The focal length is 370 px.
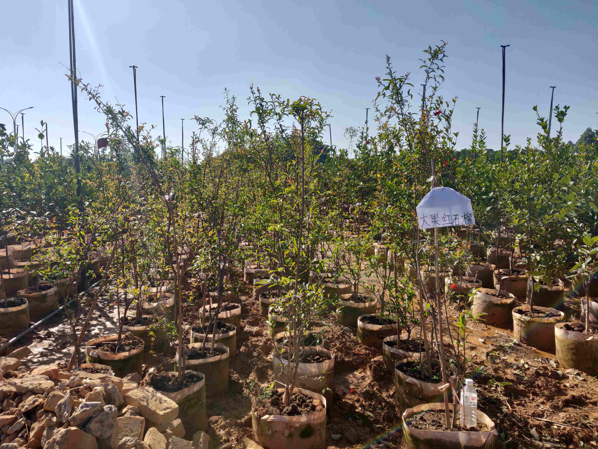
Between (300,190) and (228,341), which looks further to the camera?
(228,341)

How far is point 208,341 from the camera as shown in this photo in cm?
489

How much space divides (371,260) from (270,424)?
8.14 feet

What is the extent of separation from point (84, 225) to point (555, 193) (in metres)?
7.17

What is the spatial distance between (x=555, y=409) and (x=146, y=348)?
17.4 feet

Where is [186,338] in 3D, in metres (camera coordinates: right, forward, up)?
(-1.73, 5.62, -1.75)

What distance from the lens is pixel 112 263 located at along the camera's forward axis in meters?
5.02

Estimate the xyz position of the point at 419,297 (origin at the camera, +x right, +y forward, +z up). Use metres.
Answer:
(1.35, 4.12, -0.82)

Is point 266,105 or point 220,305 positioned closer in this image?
point 266,105

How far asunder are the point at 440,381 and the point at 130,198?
5.08 metres

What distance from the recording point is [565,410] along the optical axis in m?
3.86

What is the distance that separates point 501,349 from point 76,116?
901 centimetres

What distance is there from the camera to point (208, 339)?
16.1ft

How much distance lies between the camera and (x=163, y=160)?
6707 millimetres

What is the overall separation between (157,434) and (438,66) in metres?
3.98

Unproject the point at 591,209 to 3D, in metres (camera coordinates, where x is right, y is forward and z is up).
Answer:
(3.14, 3.94, 0.16)

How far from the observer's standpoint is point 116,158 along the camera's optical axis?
35.0 ft

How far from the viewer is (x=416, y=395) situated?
358 centimetres

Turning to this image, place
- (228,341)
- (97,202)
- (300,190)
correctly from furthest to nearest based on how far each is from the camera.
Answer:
(97,202) → (228,341) → (300,190)

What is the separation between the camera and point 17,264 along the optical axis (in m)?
8.51

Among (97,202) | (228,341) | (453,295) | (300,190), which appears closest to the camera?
(453,295)

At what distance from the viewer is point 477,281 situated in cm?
780

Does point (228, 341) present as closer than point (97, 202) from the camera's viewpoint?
Yes
